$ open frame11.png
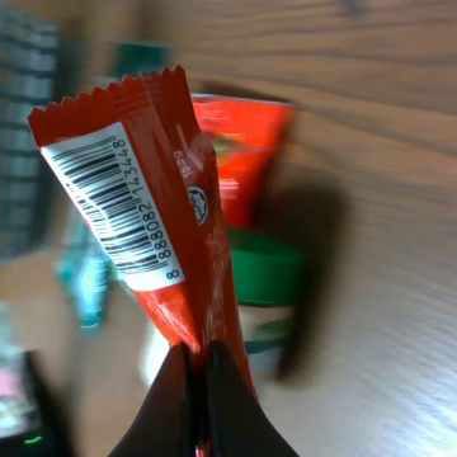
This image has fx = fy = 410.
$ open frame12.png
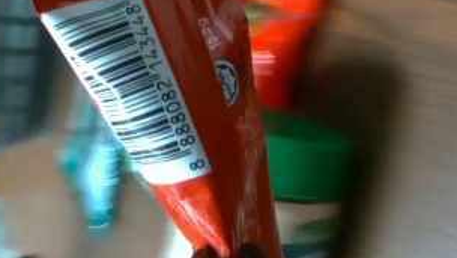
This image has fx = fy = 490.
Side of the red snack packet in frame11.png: left.
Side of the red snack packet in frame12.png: left.
